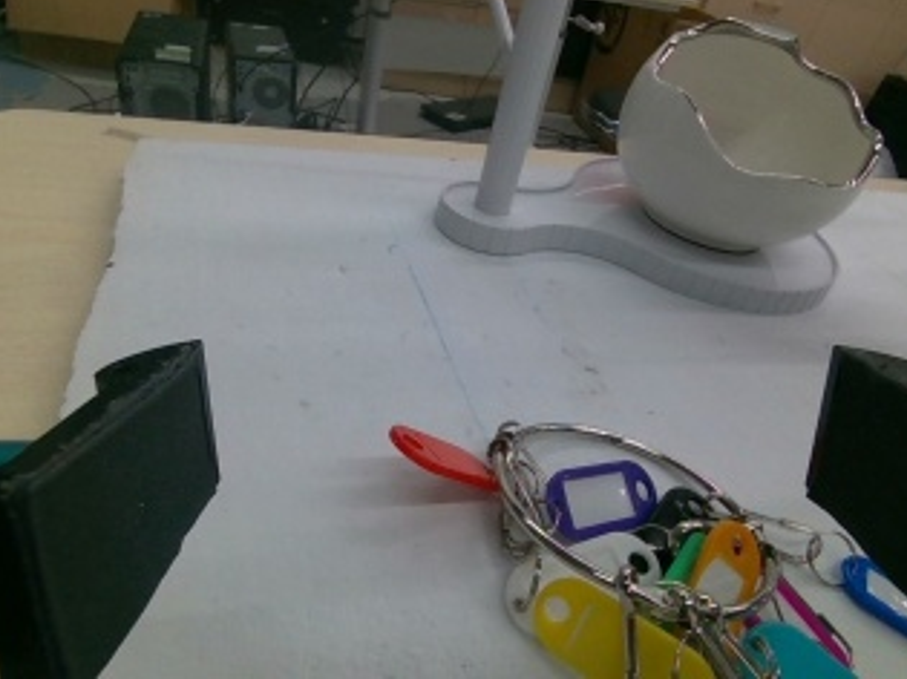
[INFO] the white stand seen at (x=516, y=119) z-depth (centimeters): 31
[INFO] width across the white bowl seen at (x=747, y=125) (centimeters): 13
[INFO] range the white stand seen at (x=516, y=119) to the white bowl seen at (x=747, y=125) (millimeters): 175
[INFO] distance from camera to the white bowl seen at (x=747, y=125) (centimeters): 39
